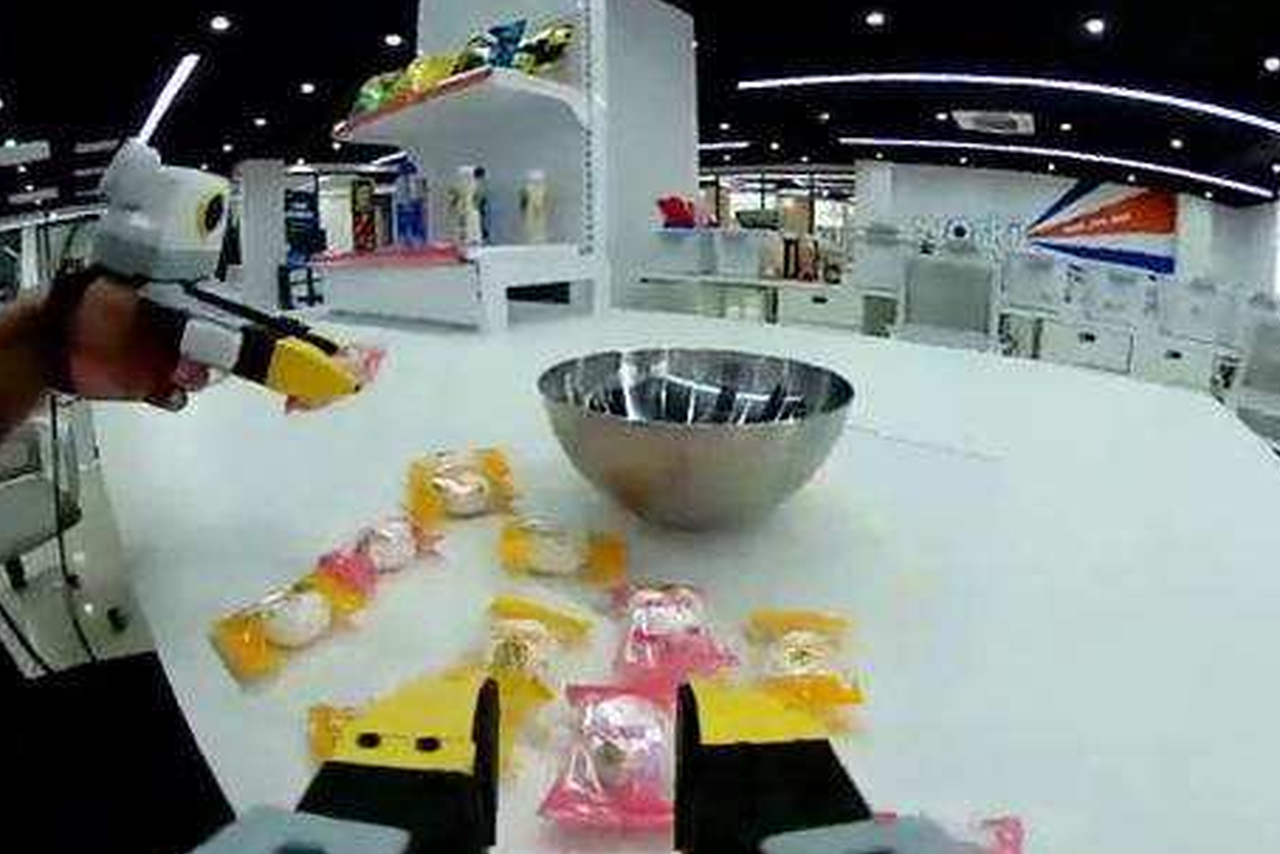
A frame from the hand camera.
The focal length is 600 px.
Quick check: width of the shiny round steel bowl? Tell me briefly.
=> 6.1 inches or so.
What is the depth value of the shiny round steel bowl? Tell me briefly.
=> About 11.2 inches.
